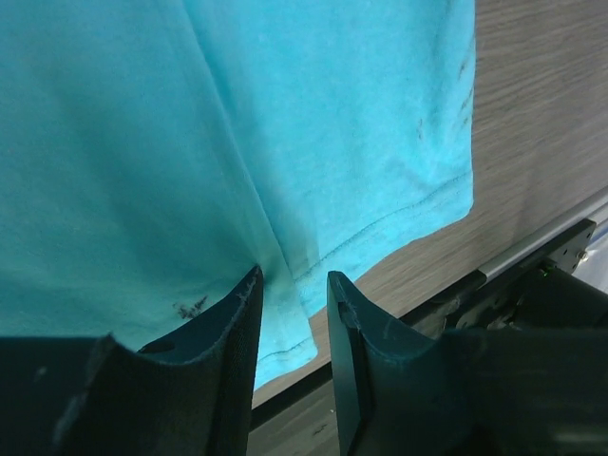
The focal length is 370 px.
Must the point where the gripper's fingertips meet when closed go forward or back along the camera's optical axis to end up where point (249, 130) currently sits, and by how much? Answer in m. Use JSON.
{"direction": "back", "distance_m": 0.028}

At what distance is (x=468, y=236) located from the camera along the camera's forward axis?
239 mm

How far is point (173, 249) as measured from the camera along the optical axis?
4.94 inches

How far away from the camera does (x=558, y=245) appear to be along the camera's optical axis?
31.7 cm

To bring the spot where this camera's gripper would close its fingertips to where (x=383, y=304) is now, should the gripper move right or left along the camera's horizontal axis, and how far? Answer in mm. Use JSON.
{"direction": "right", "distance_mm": 50}

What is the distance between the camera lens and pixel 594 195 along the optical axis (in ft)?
1.106

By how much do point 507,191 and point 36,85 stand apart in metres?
0.248

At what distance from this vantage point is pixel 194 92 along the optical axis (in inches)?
4.12

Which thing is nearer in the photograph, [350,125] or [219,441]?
[219,441]

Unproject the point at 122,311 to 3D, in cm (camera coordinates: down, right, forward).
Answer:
(2.7, -6.2, 12.6)

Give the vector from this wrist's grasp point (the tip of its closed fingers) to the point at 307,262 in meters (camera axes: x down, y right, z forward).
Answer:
(-0.004, 0.004, 0.014)

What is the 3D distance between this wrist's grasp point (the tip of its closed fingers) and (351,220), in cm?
3.7

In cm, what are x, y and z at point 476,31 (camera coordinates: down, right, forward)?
(-8.3, 7.2, 15.5)

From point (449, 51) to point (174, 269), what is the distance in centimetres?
13.7

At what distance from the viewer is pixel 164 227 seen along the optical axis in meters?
0.120

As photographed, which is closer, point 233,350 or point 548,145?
point 233,350

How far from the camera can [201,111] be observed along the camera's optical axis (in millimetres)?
108

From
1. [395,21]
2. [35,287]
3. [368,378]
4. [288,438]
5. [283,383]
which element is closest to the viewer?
[368,378]

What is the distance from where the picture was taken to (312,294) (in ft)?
0.574

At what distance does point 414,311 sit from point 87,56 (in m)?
0.226

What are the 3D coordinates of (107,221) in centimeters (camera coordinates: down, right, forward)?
(-0.2, -5.8, 10.9)

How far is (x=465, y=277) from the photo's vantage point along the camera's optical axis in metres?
0.269

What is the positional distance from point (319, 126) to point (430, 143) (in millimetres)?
63

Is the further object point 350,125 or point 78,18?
point 350,125

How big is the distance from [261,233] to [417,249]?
10.7 cm

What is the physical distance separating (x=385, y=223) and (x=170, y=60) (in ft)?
0.390

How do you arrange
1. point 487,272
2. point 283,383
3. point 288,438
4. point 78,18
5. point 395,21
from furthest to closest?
point 487,272 → point 288,438 → point 283,383 → point 395,21 → point 78,18
